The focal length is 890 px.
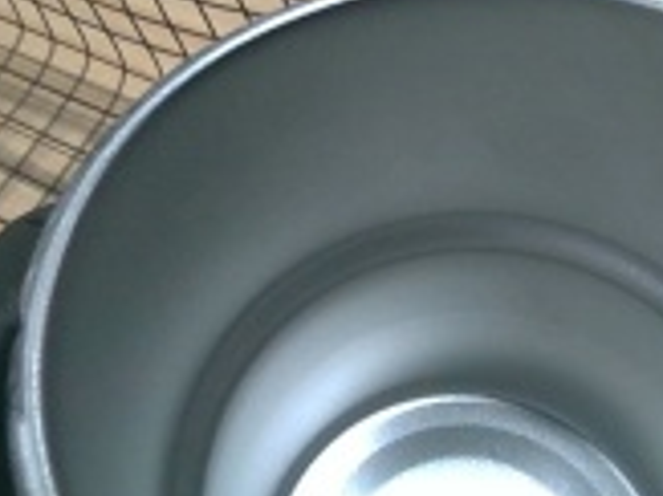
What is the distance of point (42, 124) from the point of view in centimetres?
24.9

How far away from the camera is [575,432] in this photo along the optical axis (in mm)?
111

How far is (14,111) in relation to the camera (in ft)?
0.829

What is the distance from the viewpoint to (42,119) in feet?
0.819

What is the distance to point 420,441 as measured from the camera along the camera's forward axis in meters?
0.115

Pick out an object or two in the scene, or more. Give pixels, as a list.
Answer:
- plain steel cup [526,205]
